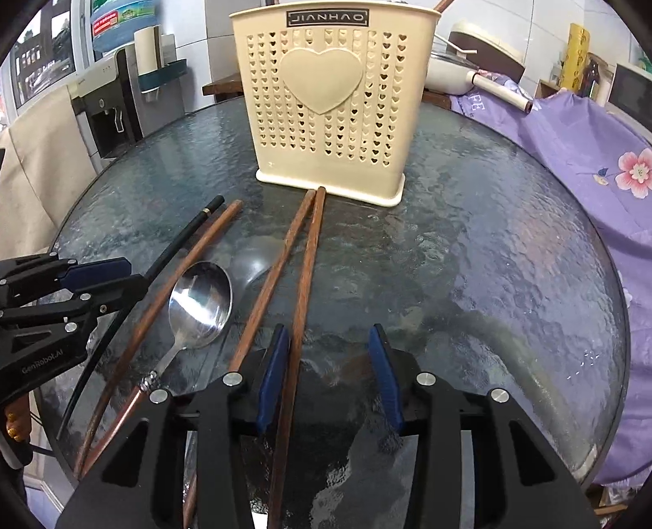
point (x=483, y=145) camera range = 13.0 inches.
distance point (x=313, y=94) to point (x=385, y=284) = 5.4 inches.
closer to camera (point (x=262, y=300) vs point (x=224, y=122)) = Point (x=262, y=300).
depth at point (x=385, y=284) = 6.2 inches.
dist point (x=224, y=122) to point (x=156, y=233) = 10.6 inches.
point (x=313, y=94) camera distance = 5.8 inches.
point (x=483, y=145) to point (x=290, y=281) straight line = 15.3 inches.
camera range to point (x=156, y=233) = 7.3 inches.
